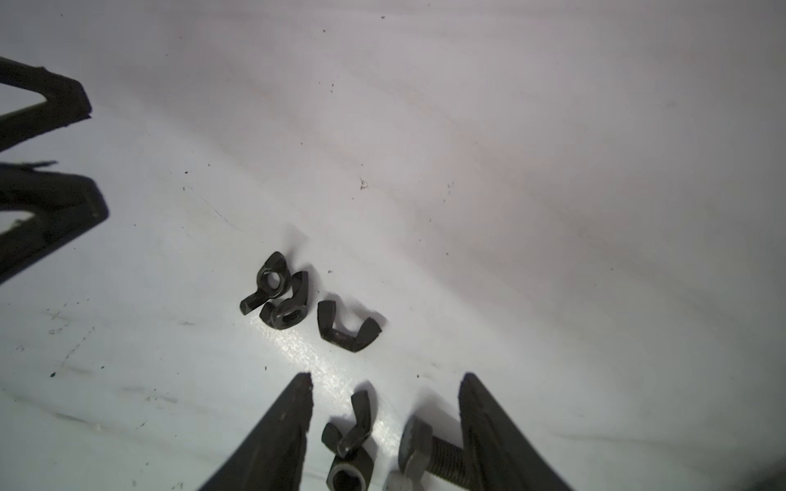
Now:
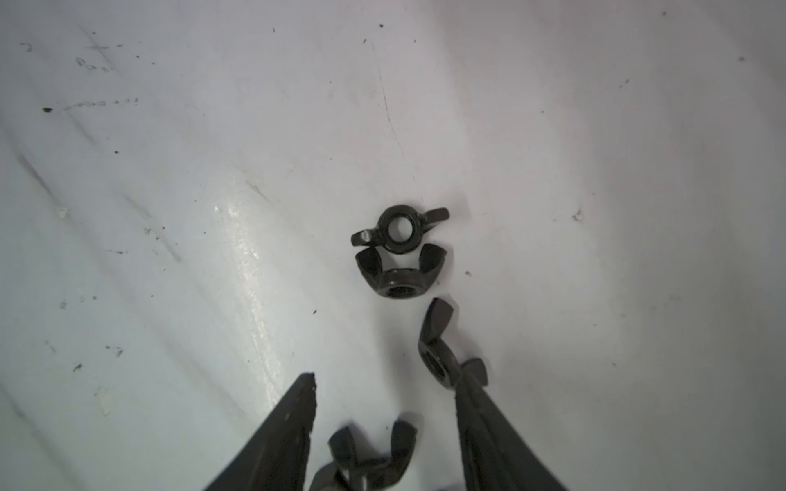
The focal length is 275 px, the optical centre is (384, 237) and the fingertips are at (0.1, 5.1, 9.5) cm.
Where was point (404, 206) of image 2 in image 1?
[264, 267]
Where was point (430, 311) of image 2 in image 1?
[317, 314]
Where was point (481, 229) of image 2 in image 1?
[318, 239]
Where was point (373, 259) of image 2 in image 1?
[268, 310]
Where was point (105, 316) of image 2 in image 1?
[159, 470]
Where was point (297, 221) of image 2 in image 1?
[219, 322]
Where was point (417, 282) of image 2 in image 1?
[296, 304]
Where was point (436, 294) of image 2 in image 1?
[319, 299]
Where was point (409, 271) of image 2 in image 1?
[287, 301]
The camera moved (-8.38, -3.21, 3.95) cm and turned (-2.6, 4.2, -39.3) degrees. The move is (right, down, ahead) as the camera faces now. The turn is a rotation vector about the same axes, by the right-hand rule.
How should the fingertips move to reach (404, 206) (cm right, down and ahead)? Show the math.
In image 1: (264, 267)
Lens distortion: small
Without the rotation = (264, 267) rotated by (2.6, -4.2, 39.3) degrees = (253, 164)
Disparity in x = 253 − 404 = -151 px
Pixels from centre = 253 − 384 = -131 px
Depth = (focal length × move right − pixels from centre × move ahead) / disparity = (275 × (-8.38) − (-131) × 3.95) / (-151) = (-2304.5 − (-517.45)) / (-151) = -1787.05 / (-151) = 11.8 cm
Right of the camera = (x − centre x) × depth / focal length = (404 − 384) × 11.8 / 275 = 0.9 cm
Down from the camera = (y − centre y) × depth / focal length = (206 − 237) × 11.8 / 275 = -1.3 cm
From the fingertips = (right, down, depth) − fingertips = (0.9, -1.3, 11.8) − (0.1, 5.1, 9.5) = (0.8, -6.4, 2.3) cm
Between the fingers? no
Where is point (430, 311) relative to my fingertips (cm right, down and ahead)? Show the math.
In image 1: (317, 314)
Lens distortion: small
Without the rotation = (317, 314) rotated by (2.6, -4.2, 39.3) degrees = (267, 236)
Disparity in x = 267 − 430 = -163 px
Pixels from centre = 267 − 384 = -117 px
Depth = (focal length × move right − pixels from centre × move ahead) / disparity = (275 × (-8.38) − (-117) × 3.95) / (-163) = (-2304.5 − (-462.15)) / (-163) = -1842.35 / (-163) = 11.3 cm
Right of the camera ≈ 1.9 cm
Down from the camera ≈ 2.8 cm
From the fingertips = (right, down, depth) − fingertips = (1.9, 2.8, 11.3) − (0.1, 5.1, 9.5) = (1.8, -2.3, 1.8) cm
Between the fingers? no
